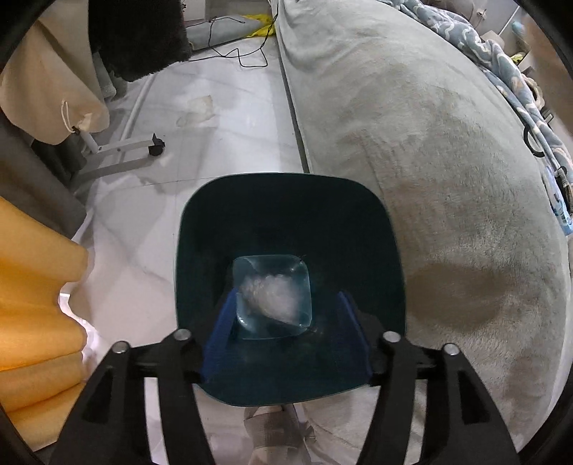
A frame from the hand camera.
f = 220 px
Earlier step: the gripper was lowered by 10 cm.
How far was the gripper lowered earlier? 10 cm
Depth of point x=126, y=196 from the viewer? Roughly 45.8 cm.
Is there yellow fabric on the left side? Yes, yellow fabric hangs along the left edge.
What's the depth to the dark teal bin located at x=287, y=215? Roughly 30.0 cm.
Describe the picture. An open black gripper is above a dark bin with a small clear container inside, on a pale floor between yellow fabric and a grey fabric-covered surface.
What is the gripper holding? Nothing, it looks empty.
